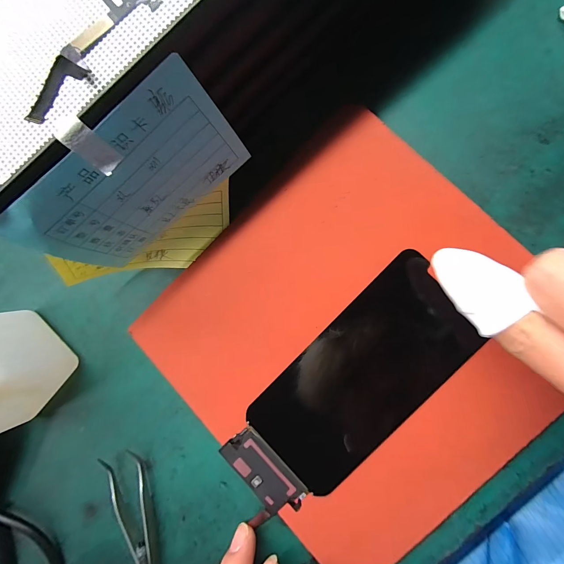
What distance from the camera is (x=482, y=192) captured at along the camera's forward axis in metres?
0.162

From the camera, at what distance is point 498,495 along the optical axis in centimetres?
16.7

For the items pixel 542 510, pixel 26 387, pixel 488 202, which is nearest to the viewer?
pixel 488 202

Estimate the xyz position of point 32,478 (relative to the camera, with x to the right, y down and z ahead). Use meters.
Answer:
(-0.169, 0.132, 0.226)

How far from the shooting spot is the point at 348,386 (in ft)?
1.167

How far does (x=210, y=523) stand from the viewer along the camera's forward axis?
0.201m

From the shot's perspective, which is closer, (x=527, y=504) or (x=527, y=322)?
(x=527, y=322)

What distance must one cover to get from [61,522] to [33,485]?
3.1cm

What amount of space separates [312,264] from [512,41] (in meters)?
0.175

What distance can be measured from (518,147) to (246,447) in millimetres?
239

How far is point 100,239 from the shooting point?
144mm

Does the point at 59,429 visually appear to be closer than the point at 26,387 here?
No

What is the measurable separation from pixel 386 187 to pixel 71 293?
0.221 meters

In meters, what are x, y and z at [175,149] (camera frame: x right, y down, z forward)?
(-0.046, -0.059, 0.131)

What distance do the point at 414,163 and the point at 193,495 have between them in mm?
246

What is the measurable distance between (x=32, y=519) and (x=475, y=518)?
0.928 ft

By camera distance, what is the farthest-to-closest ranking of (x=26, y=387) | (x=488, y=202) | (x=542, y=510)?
(x=542, y=510)
(x=26, y=387)
(x=488, y=202)

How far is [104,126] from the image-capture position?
0.354ft

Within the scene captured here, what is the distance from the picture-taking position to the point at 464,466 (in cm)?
16.6

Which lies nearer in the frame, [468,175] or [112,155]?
[112,155]

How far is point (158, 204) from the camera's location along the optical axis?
149 mm

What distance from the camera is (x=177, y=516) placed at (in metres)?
0.204

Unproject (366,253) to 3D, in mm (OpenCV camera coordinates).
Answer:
(51, -18, 173)
